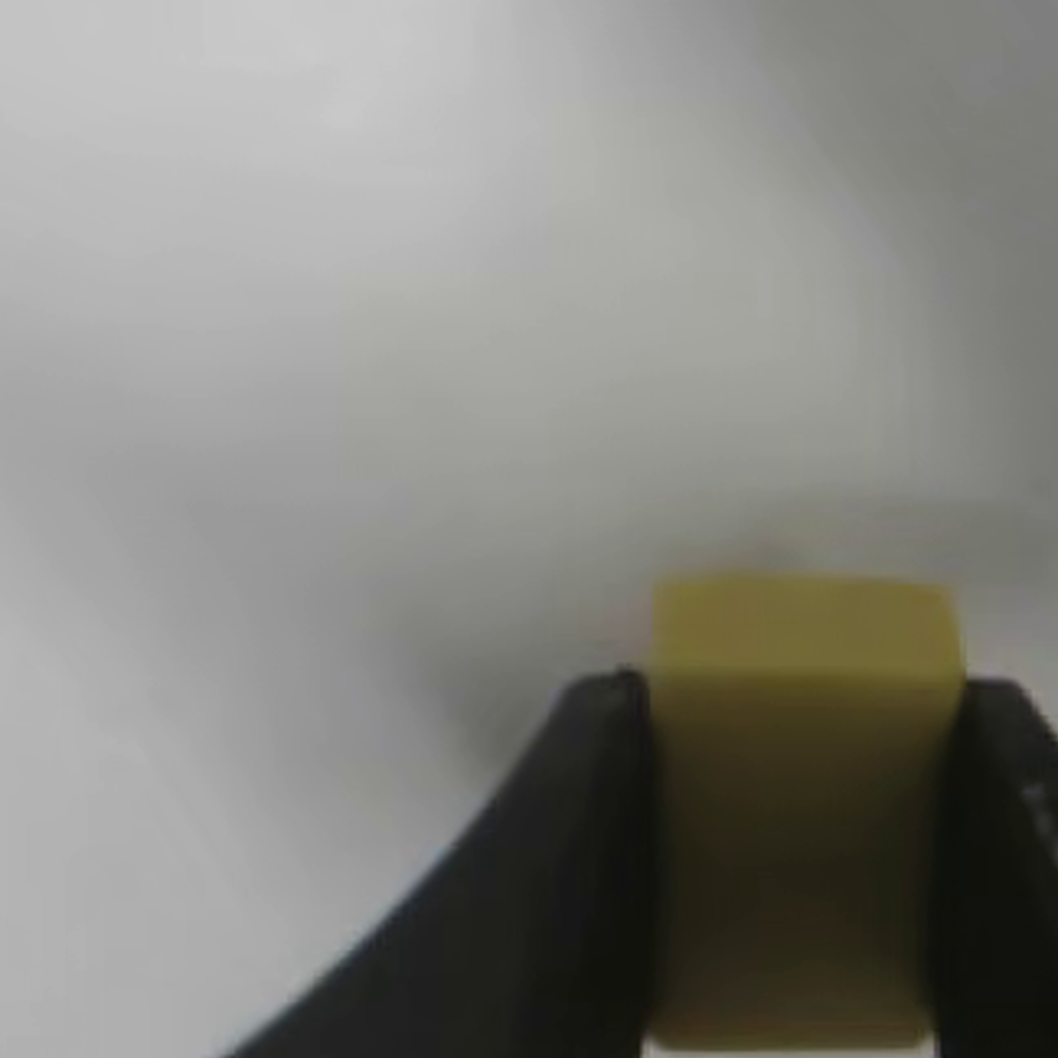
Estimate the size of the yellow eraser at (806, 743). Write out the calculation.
Physical span ≈ 3.2 cm
Edges: (806, 579), (806, 1046)
Span in the image = 1046 - 579 = 467 px
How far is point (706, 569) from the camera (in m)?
0.146
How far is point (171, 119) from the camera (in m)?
0.130
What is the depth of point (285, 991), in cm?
15.7
